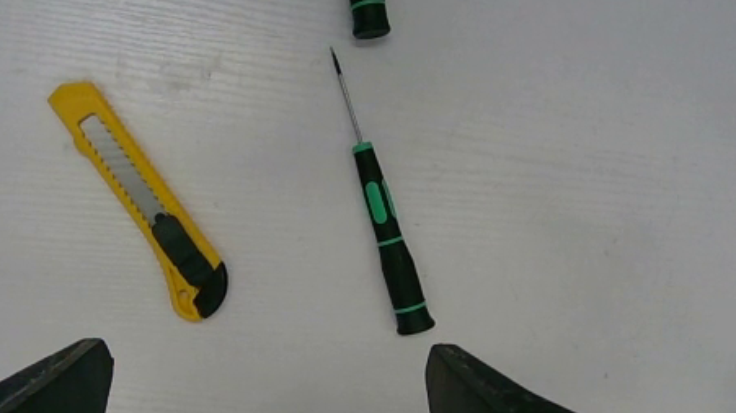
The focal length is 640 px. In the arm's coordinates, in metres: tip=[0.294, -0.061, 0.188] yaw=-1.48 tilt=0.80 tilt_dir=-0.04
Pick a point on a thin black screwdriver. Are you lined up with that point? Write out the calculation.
Thin black screwdriver: pixel (382, 224)
Going straight down, the gripper lands at: (235, 285)
Gap right in the image ~ 0.072 m
Gap up in the image ~ 0.030 m
Image right, in the arm's axes = (cos(yaw), sin(yaw)) = (cos(-1.48), sin(-1.48)) = (0.091, -0.996)
Image up, in the arm's axes = (-sin(yaw), cos(yaw)) = (0.996, 0.091)
Move = gap right * image right + gap up * image up = 0.072 * (0.091, -0.996) + 0.030 * (0.996, 0.091) = (0.036, -0.069) m
Target = tip + move = (0.294, -0.061) + (0.036, -0.069) = (0.330, -0.130) m
Distance to move = sqrt(0.036**2 + (-0.069)**2) = 0.078 m
Lined up (within 0.02 m)? 0.078 >= 0.02, so no
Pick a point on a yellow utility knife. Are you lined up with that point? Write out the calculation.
Yellow utility knife: pixel (137, 199)
Going straight down, the gripper lands at: (235, 285)
Gap right in the image ~ -0.046 m
Gap up in the image ~ 0.041 m
Image right, in the arm's axes = (cos(yaw), sin(yaw)) = (cos(-1.48), sin(-1.48)) = (0.091, -0.996)
Image up, in the arm's axes = (-sin(yaw), cos(yaw)) = (0.996, 0.091)
Move = gap right * image right + gap up * image up = -0.046 * (0.091, -0.996) + 0.041 * (0.996, 0.091) = (0.037, 0.050) m
Target = tip + move = (0.294, -0.061) + (0.037, 0.050) = (0.331, -0.011) m
Distance to move = sqrt(0.037**2 + 0.050**2) = 0.062 m
Lined up (within 0.02 m)? 0.062 >= 0.02, so no
